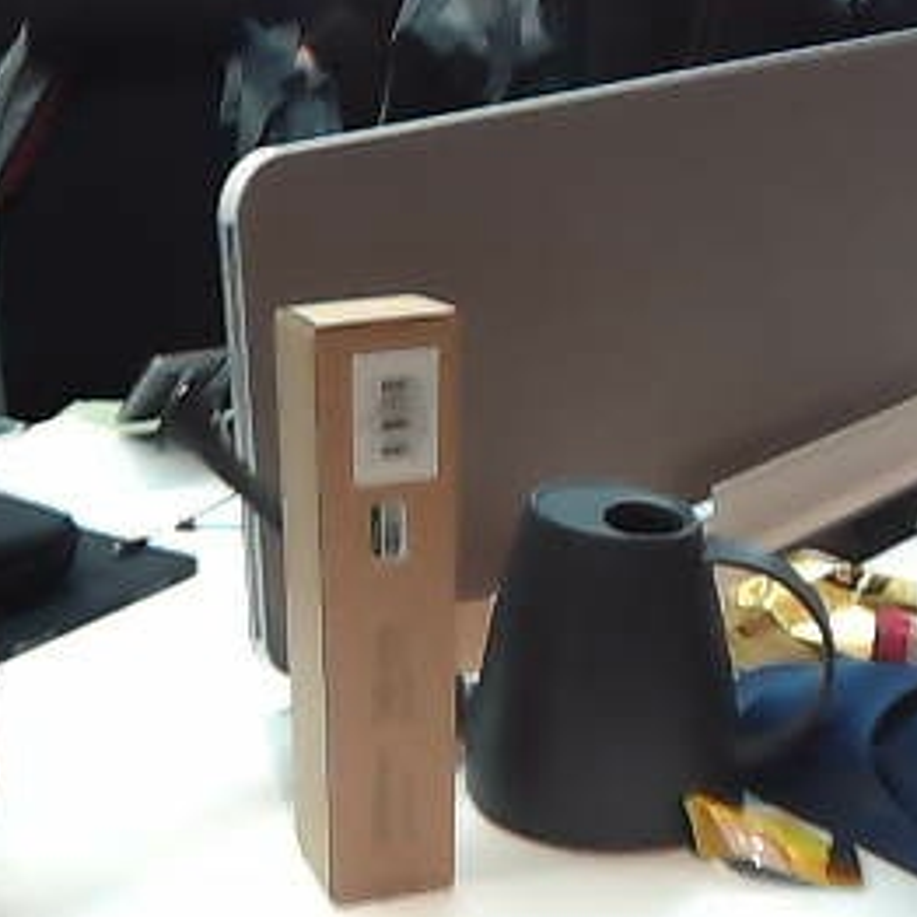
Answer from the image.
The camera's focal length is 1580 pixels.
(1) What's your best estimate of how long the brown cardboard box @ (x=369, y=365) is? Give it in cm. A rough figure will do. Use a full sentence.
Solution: Judging from the image, the brown cardboard box @ (x=369, y=365) is about 29 cm long.
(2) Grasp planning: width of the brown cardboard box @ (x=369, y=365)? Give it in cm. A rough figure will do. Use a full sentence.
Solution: For the brown cardboard box @ (x=369, y=365), the width is 8 cm.
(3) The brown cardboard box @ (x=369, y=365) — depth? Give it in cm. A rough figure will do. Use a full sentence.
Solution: The depth of the brown cardboard box @ (x=369, y=365) is 69 cm.
